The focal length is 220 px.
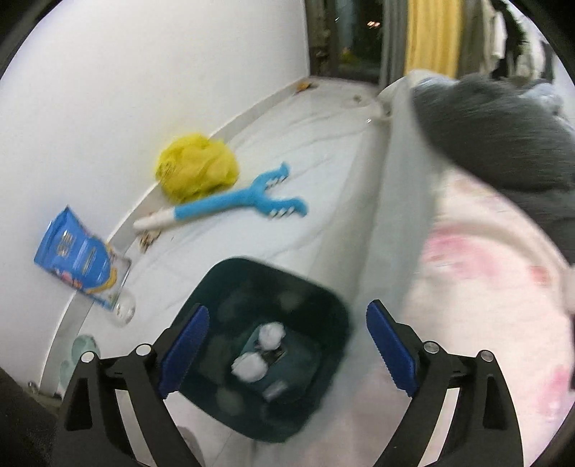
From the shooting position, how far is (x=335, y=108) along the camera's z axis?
4.283 feet

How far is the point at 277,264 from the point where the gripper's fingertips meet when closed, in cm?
51.6

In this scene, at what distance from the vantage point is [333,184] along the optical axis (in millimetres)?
824

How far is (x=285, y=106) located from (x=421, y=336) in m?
1.65

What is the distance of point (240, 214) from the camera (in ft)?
2.54

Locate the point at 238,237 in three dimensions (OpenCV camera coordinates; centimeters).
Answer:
(-16.0, -1.6, 71.4)

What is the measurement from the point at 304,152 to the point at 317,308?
82.8 centimetres

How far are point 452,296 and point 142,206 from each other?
962 mm

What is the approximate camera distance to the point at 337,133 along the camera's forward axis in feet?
3.51

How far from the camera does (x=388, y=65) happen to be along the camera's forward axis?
3.754 feet

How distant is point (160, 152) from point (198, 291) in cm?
75.4

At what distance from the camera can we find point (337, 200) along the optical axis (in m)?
0.77

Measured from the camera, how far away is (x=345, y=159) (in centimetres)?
92.3

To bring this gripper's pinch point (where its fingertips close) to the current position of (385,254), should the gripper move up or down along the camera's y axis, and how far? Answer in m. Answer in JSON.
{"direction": "up", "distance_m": 0.022}

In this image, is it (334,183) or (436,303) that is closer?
(436,303)

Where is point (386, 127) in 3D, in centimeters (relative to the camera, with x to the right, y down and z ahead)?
(59.5, -68.8, 109.9)

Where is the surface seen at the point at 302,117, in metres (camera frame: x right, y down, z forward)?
(0.097, -0.784, 1.230)

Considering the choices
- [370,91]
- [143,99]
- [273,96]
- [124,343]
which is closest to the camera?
[124,343]

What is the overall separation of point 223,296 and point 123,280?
0.57m

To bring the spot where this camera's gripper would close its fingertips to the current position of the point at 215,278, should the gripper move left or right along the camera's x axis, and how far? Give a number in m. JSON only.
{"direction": "left", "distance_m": 0.112}

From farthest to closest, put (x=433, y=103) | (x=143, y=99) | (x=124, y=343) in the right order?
(x=143, y=99), (x=124, y=343), (x=433, y=103)

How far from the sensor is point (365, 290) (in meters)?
0.27

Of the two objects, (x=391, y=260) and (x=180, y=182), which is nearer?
(x=391, y=260)

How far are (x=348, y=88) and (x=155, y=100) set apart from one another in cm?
169.4

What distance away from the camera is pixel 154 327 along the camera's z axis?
54.8 centimetres

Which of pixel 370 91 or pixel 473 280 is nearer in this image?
pixel 473 280

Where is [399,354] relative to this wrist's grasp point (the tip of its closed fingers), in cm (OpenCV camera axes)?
(4.3, 0.8, -5.8)
